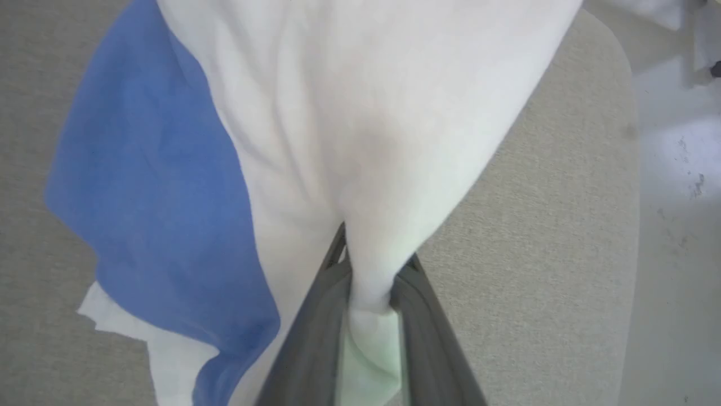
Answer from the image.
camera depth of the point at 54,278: 13 cm
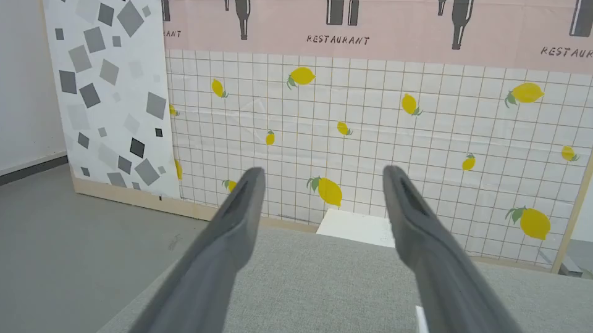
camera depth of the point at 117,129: 120 cm
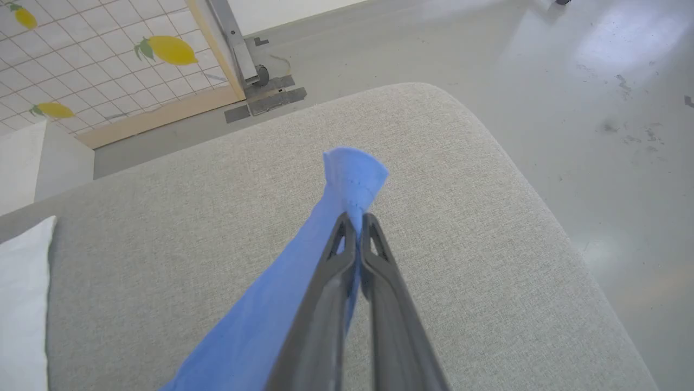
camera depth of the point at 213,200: 29 cm
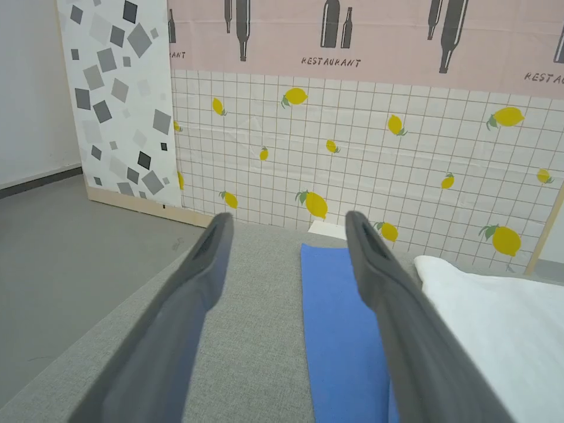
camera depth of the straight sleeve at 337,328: 32 cm
